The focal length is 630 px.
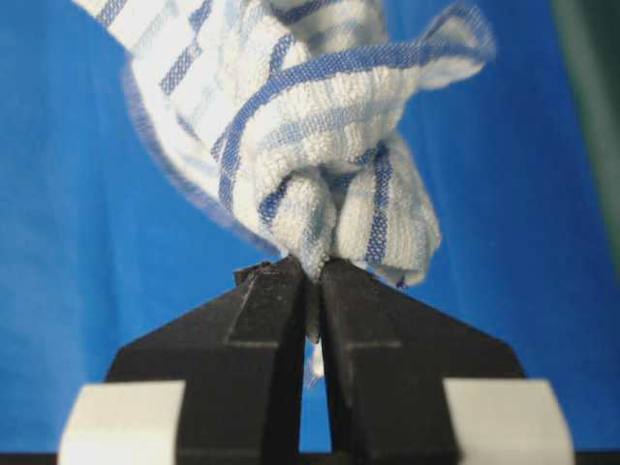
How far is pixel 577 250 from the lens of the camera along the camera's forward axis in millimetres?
550

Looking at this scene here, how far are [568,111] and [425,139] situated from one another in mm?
143

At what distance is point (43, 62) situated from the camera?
0.523 metres

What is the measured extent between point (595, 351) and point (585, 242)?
9.4cm

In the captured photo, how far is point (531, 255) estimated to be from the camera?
543 mm

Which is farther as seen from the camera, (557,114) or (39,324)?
(557,114)

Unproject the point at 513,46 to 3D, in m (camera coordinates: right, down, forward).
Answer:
(0.196, -0.183, 0.593)

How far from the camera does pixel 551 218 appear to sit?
0.554 meters

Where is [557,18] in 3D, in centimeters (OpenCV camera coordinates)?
(24.0, -21.3, 60.0)

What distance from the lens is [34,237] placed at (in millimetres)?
488

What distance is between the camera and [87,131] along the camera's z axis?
20.30 inches

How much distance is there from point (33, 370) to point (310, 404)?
20.8 centimetres

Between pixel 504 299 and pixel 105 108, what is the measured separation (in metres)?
0.370

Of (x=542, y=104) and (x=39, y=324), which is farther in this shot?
(x=542, y=104)

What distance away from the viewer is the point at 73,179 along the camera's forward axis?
1.653ft

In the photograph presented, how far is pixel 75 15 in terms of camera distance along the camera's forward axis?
1.764 ft
